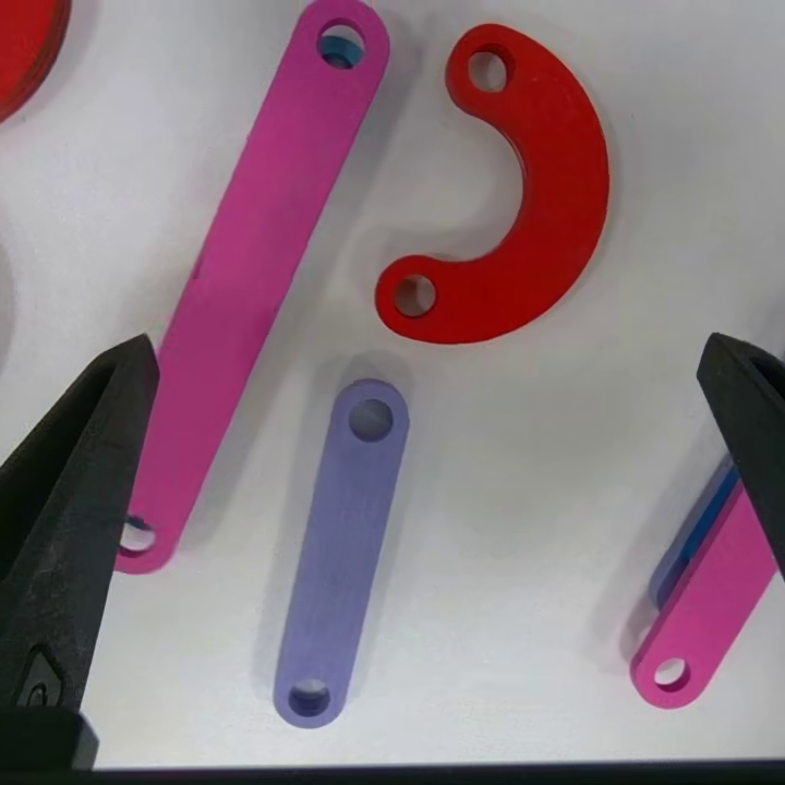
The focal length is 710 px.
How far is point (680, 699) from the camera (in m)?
0.17
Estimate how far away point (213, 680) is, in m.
0.17
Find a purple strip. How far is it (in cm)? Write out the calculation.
Location: (341, 551)
Opposite edges: (299, 726), (379, 379)
Size in pixels = sqrt((379 - 299)^2 + (726 - 379)^2) = 356 px
Real size: about 8.6 cm
Depth = focal length * real size / size in pixels = 710 * 8.6 / 356 = 17.2 cm
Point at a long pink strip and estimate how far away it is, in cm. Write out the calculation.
Location: (252, 274)
Opposite edges: (194, 266), (281, 303)
Size in pixels = sqrt((281 - 194)^2 + (303 - 266)^2) = 95 px
Real size: about 1.9 cm
Depth = focal length * real size / size in pixels = 710 * 1.9 / 95 = 14.2 cm
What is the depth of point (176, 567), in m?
0.17
